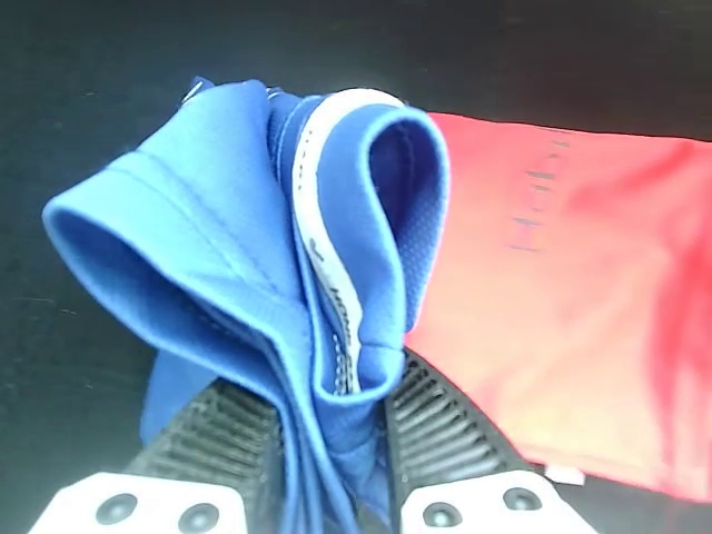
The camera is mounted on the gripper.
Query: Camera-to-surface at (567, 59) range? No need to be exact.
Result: approx. 294 millimetres
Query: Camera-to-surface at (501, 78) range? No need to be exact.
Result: approx. 289 millimetres
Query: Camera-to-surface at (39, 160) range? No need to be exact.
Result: approx. 256 millimetres
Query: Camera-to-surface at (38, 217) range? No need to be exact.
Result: approx. 255 millimetres
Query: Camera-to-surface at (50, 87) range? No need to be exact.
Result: approx. 258 millimetres
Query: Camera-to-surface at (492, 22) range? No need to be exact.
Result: approx. 290 millimetres
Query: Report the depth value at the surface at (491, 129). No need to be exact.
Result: approx. 265 millimetres
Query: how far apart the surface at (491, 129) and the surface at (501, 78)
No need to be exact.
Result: approx. 44 millimetres
